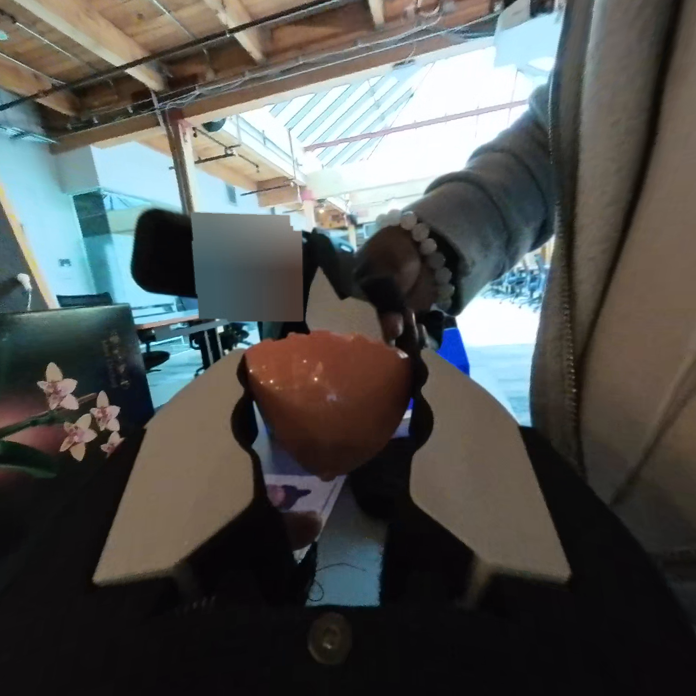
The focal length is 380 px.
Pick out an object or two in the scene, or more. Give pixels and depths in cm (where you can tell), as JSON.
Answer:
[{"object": "pale zipped jacket", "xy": [660, 317], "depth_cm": 15.9}, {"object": "orange pot", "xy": [329, 401], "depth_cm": 10.9}, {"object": "pale bead bracelet", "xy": [429, 247]}]

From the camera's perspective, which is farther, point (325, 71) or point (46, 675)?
point (325, 71)

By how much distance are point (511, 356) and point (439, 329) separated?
358.0 cm

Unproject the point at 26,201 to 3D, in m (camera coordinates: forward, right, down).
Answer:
(4.188, -3.589, -1.592)

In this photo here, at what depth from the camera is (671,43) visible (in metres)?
0.164

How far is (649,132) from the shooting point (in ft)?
0.558

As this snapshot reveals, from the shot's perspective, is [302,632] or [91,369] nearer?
[302,632]

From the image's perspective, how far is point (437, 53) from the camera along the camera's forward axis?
3700 mm

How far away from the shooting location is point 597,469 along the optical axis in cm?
18.7

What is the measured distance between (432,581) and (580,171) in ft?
0.656

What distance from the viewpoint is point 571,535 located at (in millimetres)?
65

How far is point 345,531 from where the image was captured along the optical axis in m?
0.278

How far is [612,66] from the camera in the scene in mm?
170

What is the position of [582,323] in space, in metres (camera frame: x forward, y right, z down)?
(0.192, 0.115, -0.010)

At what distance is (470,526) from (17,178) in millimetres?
5777

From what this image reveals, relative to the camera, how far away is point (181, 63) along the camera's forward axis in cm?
422.2

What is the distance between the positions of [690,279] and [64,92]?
6011 millimetres
